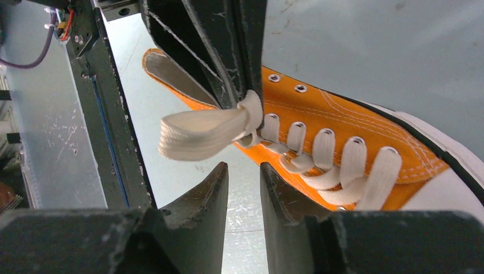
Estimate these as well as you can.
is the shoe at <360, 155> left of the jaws Nope.
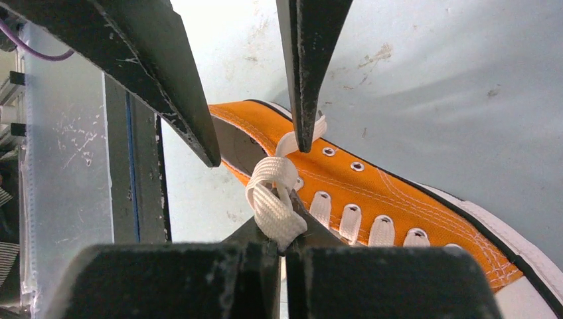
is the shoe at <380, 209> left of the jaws Nope.
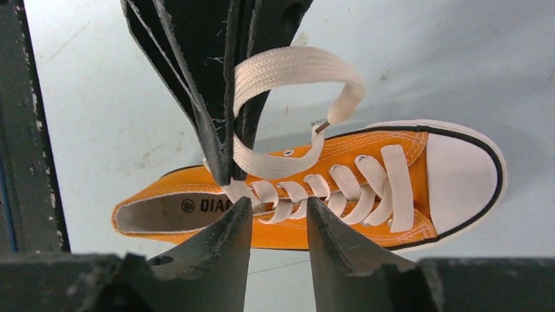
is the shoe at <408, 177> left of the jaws Nope.
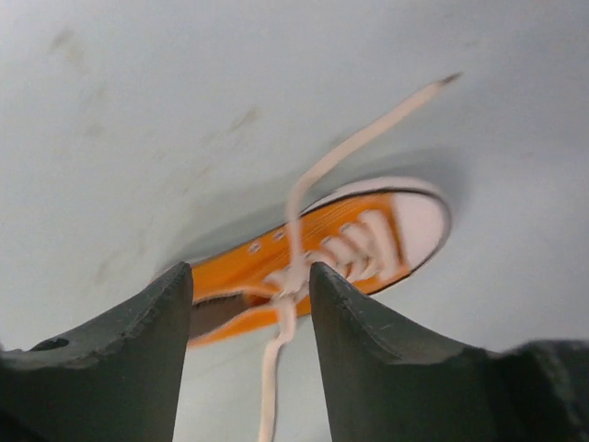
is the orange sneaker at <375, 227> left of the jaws Nope.
